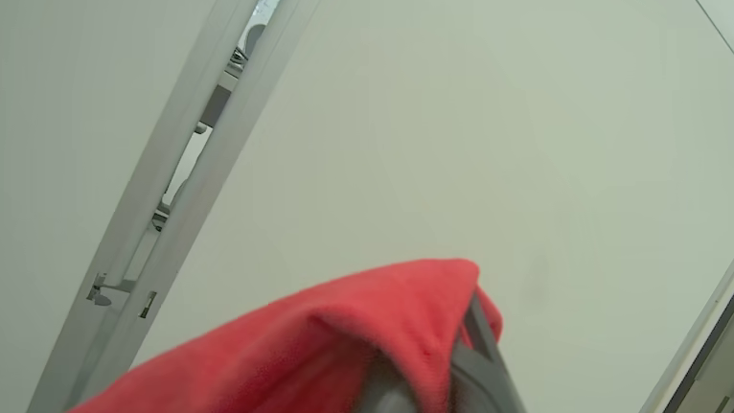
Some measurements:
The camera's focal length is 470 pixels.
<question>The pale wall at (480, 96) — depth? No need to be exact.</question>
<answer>Close to 61cm.</answer>
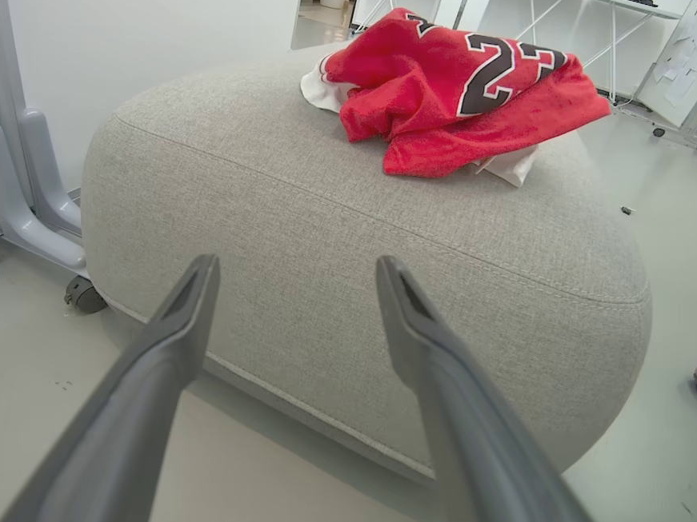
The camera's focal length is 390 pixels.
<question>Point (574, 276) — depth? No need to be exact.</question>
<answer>Close to 30cm.</answer>
